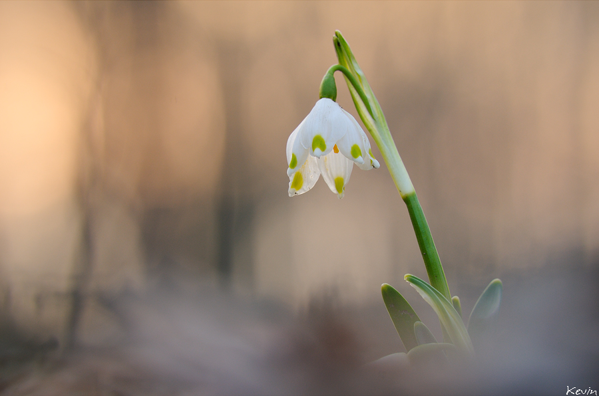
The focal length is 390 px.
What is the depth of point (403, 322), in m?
0.096
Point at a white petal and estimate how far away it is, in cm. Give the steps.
Pixel: (322, 127)
Edge pixels: (312, 155), (333, 101)
Size in the image = √((333 − 312)² + (155 − 101)²) = 58 px
Real size ≈ 1.2 cm
Depth = focal length × real size / size in the image = 390 × 1.2 / 58 = 8.1 cm
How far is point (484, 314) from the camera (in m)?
0.092
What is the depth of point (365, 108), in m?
0.098
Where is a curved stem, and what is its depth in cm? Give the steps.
Pixel: (353, 84)
Edge pixels: (335, 64), (374, 117)
Size in the image = √((374 − 335)² + (117 − 64)²) = 66 px
Real size ≈ 1.6 cm
Depth = focal length × real size / size in the image = 390 × 1.6 / 66 = 9.5 cm
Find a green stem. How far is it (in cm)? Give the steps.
Pixel: (427, 246)
Edge pixels: (408, 194), (448, 300)
Size in the image = √((448 − 408)² + (300 − 194)²) = 113 px
Real size ≈ 2.7 cm
Depth = focal length × real size / size in the image = 390 × 2.7 / 113 = 9.3 cm
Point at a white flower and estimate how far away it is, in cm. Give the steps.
Pixel: (327, 149)
Edge pixels: (292, 196), (351, 115)
Size in the image = √((351 − 292)² + (196 − 115)²) = 100 px
Real size ≈ 2.2 cm
Depth = focal length × real size / size in the image = 390 × 2.2 / 100 = 8.6 cm
